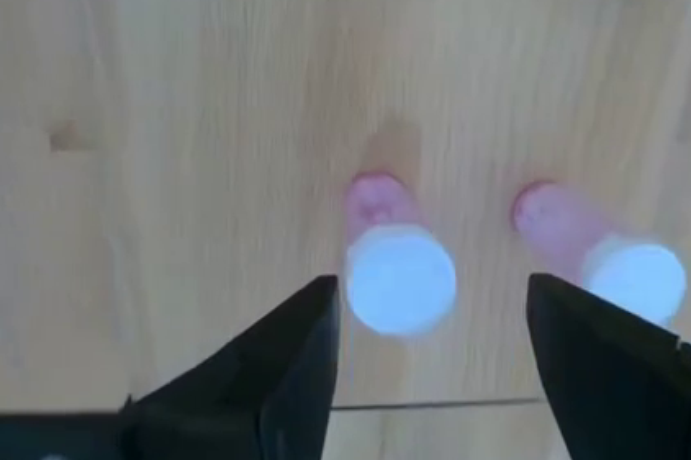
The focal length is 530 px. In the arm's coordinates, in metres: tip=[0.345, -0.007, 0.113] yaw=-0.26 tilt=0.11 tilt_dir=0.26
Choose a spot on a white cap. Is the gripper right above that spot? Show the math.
White cap: pixel (400, 282)
Where the gripper would land: (417, 270)
Error right in the picture: about -0.004 m
Error up in the picture: about -0.003 m
Picture right, in the arm's axes = (cos(yaw), sin(yaw)) = (cos(-0.26), sin(-0.26)) = (0.966, -0.257)
Picture up, in the arm's axes = (-sin(yaw), cos(yaw)) = (0.257, 0.966)
Move = error right * picture right + error up * picture up = -0.004 * (0.966, -0.257) + (-0.003) * (0.257, 0.966) = (-0.005, -0.002) m
Goal = tip + move = (0.345, -0.007) + (-0.005, -0.002) = (0.340, -0.009) m
Length of the move = sqrt((-0.005)^2 + (-0.002)^2) = 0.005 m
Lined up (within 0.02 m)? 0.005 < 0.02, so yes
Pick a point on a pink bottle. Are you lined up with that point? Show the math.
Pink bottle: pixel (606, 259)
Where the gripper would land: (417, 270)
Error right in the picture: about 0.051 m
Error up in the picture: about -0.002 m
Picture right, in the arm's axes = (cos(yaw), sin(yaw)) = (cos(-0.26), sin(-0.26)) = (0.966, -0.257)
Picture up, in the arm's axes = (-sin(yaw), cos(yaw)) = (0.257, 0.966)
Move = error right * picture right + error up * picture up = 0.051 * (0.966, -0.257) + (-0.002) * (0.257, 0.966) = (0.049, -0.015) m
Goal = tip + move = (0.345, -0.007) + (0.049, -0.015) = (0.394, -0.022) m
Length of the move = sqrt(0.049^2 + (-0.015)^2) = 0.051 m
Lined up (within 0.02 m)? 0.051 >= 0.02, so no
